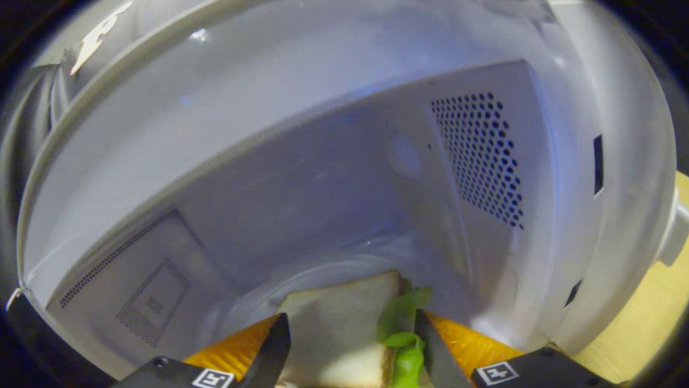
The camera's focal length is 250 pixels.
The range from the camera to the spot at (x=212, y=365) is 6.4 cm.
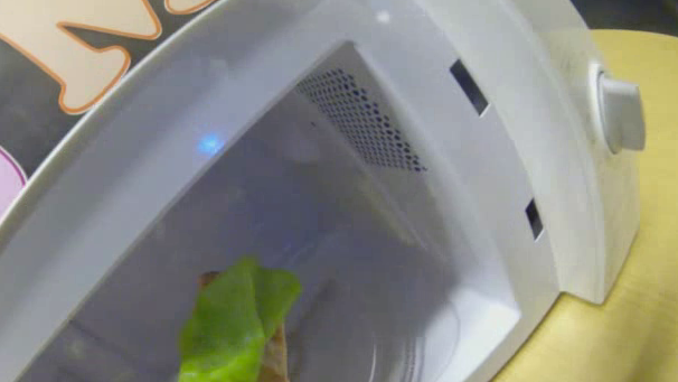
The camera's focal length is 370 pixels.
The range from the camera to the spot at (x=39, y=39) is 30.4 cm.
